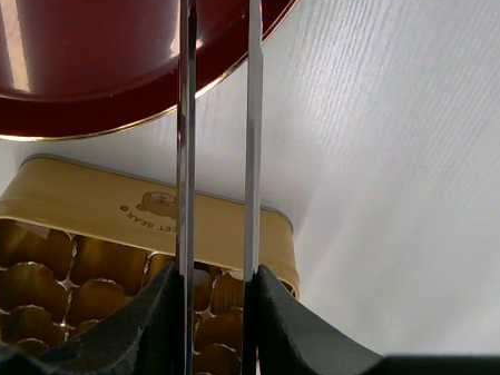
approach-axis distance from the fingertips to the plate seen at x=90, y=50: 12.1 centimetres
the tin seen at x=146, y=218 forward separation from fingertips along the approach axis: 7.5 centimetres
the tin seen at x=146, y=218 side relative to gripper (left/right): Left
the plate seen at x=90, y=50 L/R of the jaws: Left
